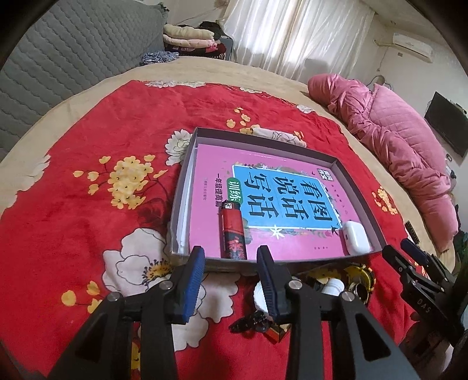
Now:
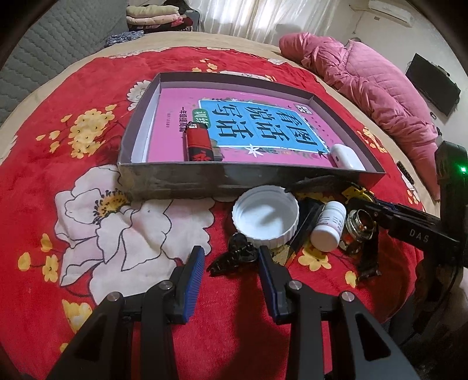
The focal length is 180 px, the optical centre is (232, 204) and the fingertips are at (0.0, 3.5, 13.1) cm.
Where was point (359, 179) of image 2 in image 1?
[361, 258]
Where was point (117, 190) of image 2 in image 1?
[163, 260]
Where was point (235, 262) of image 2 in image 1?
[250, 325]
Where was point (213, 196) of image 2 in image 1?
[240, 272]
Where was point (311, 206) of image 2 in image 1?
[316, 285]
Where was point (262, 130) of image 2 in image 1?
[286, 208]
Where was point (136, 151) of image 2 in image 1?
[179, 228]
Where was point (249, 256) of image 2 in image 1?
[263, 328]
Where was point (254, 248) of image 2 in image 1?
[268, 321]
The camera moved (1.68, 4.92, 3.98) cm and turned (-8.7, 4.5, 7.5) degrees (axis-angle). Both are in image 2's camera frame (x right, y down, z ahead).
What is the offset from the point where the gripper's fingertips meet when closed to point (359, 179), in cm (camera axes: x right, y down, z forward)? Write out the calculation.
In image 1: (361, 258)
Lens distortion: too large to triangulate
Depth: about 16.7 cm
Right of the camera: about 14.7 cm
Down from the camera: about -3.0 cm
From the fingertips = (right, down, depth) - fingertips = (14.7, -3.0, 16.7) - (0.0, 3.5, 13.1) = (14.7, -6.5, 3.6) cm
Between the fingers? no
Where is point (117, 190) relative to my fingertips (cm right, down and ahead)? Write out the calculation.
In image 1: (163, 260)
Lens distortion: too large to triangulate
Depth: about 11.7 cm
Right of the camera: about -8.8 cm
Down from the camera: about -1.1 cm
From the fingertips = (right, down, depth) - fingertips = (-8.8, -1.1, 11.7) - (0.0, 3.5, 13.1) = (-8.8, -4.6, -1.4) cm
Between the fingers? no
